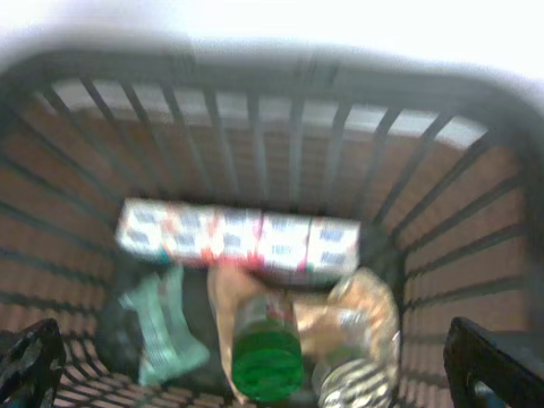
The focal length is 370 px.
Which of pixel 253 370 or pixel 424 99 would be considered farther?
pixel 253 370

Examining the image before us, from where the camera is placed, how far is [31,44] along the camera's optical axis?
29.0 cm

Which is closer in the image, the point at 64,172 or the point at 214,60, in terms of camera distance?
the point at 214,60

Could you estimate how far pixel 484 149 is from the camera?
0.276 meters

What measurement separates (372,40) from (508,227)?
23.9 cm

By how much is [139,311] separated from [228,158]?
0.661ft

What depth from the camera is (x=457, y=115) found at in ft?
0.882

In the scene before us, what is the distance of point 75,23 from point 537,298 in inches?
20.69

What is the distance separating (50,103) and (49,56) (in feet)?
0.143

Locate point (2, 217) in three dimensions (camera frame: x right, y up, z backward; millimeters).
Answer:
(-227, -11, -299)

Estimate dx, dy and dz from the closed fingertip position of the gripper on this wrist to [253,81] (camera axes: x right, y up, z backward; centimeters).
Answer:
(-1.0, 12.8, -18.4)

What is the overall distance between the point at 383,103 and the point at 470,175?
9.4cm

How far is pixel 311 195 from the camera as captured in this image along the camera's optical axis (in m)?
0.429

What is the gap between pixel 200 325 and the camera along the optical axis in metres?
0.441

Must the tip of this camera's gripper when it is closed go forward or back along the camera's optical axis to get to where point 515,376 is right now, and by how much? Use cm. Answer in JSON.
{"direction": "back", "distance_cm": 2.8}

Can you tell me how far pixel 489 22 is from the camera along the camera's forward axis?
1.154 ft

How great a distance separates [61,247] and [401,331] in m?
0.372

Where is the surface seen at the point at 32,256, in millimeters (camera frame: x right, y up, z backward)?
(-224, -49, -332)

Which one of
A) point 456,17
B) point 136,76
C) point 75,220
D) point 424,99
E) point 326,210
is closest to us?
point 424,99

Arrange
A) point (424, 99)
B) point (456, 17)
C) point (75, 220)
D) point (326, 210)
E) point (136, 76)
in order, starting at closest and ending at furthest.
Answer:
point (424, 99)
point (136, 76)
point (456, 17)
point (75, 220)
point (326, 210)

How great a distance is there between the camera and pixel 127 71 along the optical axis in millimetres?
288

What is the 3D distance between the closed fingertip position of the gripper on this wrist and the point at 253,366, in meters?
0.223

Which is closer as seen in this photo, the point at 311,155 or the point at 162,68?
the point at 162,68

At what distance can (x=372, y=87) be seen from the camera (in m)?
0.262

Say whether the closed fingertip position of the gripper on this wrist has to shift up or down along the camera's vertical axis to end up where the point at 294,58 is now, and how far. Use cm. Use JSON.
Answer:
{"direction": "up", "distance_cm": 14.2}

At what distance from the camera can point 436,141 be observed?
0.304 meters

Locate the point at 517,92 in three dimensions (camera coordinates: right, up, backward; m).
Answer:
(0.159, 0.073, -0.243)
